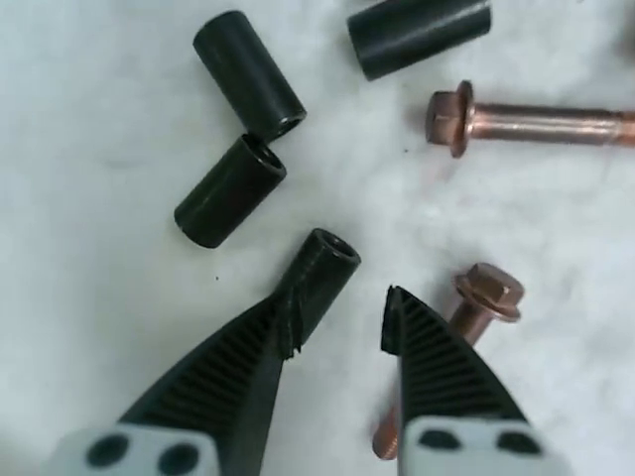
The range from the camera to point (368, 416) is 15 centimeters.
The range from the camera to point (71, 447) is 6 centimeters.
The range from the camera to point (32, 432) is 17 centimeters.
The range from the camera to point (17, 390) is 17 centimeters.
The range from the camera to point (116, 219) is 15 centimeters.
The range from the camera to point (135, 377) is 16 centimeters.
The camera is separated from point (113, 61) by 14 centimeters.
